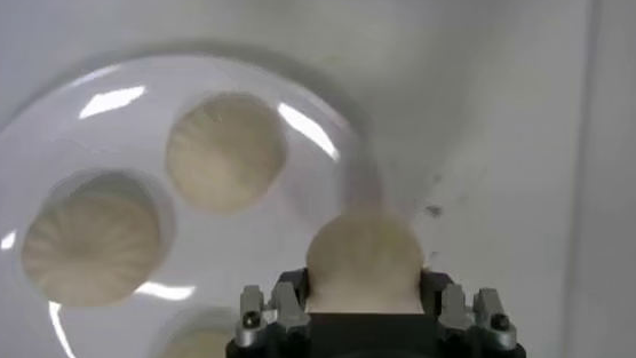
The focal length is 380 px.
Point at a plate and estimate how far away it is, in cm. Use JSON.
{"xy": [112, 103], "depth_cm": 26.4}
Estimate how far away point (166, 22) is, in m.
0.287
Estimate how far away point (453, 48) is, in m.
0.339
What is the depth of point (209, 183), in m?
0.287
